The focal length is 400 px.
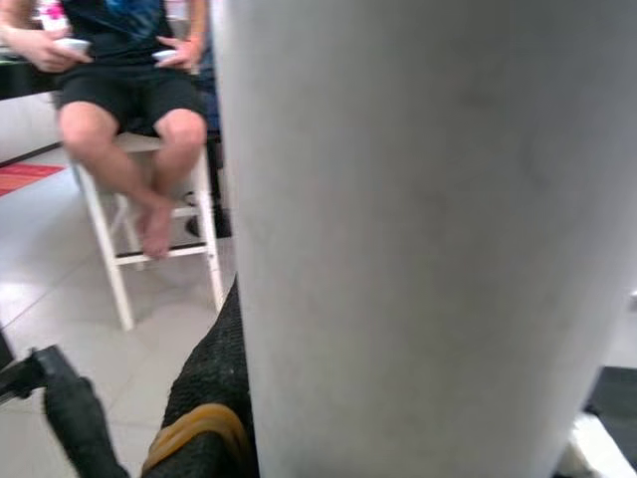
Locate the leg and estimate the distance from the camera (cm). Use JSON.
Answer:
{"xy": [427, 240], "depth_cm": 4.6}

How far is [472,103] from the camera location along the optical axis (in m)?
0.040

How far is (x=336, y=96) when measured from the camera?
0.137ft

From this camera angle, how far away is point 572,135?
4.2 cm

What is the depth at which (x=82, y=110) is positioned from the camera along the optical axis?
2.930 ft

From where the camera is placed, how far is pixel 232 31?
45mm

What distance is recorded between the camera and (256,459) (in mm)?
64

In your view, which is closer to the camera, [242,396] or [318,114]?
[318,114]

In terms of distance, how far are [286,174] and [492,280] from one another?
0.088ft

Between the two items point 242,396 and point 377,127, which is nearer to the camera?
point 377,127

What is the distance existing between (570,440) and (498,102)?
57 mm

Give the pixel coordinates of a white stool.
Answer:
[205,211]

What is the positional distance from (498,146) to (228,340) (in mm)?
50

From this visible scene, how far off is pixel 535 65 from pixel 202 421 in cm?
6.3

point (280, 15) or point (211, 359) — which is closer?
point (280, 15)

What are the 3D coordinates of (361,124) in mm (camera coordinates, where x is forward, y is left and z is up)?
(43, -4, 12)

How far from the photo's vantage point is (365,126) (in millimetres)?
43

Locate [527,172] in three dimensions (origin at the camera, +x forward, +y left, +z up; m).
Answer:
(0.042, -0.022, 0.007)

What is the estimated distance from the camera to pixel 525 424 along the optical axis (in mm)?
57
